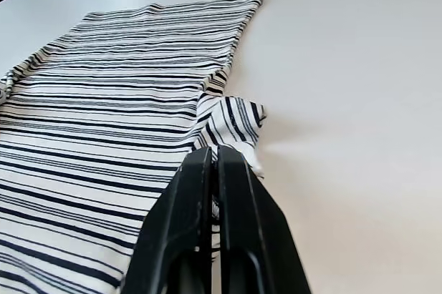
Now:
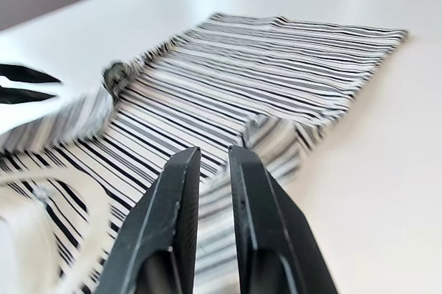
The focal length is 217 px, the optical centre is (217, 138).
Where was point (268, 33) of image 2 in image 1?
[145, 22]
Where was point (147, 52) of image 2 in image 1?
[15, 69]
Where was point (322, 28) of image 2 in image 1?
[193, 7]
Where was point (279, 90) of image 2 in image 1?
[161, 72]
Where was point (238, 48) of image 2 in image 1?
[117, 42]
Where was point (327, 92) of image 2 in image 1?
[204, 63]
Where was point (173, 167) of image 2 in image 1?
on the gripper
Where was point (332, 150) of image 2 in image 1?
hidden
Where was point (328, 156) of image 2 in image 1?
hidden
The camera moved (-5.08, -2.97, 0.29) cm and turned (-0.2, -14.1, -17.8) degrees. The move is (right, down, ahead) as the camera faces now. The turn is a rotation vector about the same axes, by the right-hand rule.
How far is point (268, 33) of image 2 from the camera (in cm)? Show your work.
Match in image 1: (145, 22)
Lens distortion: small
Without the rotation = (145, 22) rotated by (0.2, 14.1, 17.8) degrees = (237, 16)
Disparity in x = 237 − 268 = -31 px
Pixels from centre = 237 − 217 = 20 px
Depth = (focal length × move right − pixels from centre × move ahead) / disparity = (217 × (-5.08) − 20 × 0.29) / (-31) = (-1102.36 − 5.8) / (-31) = -1108.16 / (-31) = 35.7 cm
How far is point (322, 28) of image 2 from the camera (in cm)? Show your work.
Match in image 1: (193, 7)
Lens distortion: small
Without the rotation = (193, 7) rotated by (0.2, 14.1, 17.8) degrees = (289, 10)
Disparity in x = 289 − 322 = -33 px
Pixels from centre = 289 − 217 = 72 px
Depth = (focal length × move right − pixels from centre × move ahead) / disparity = (217 × (-5.08) − 72 × 0.29) / (-33) = (-1102.36 − 20.88) / (-33) = -1123.24 / (-33) = 34.0 cm
